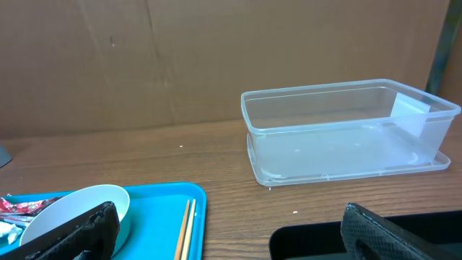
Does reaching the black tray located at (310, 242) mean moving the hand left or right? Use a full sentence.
To center on the black tray located at (310, 242), the arm must translate right.
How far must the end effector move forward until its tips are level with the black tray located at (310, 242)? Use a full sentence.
In the gripper's forward direction, the gap from the tips to the black tray located at (310, 242) measures 112 mm.
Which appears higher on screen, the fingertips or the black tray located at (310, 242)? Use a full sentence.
In the image, the fingertips appear higher than the black tray located at (310, 242).
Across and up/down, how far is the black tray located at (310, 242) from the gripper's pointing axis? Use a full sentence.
The in-plane displacement from the gripper axis to the black tray located at (310, 242) amounts to 90 mm right and 151 mm down.
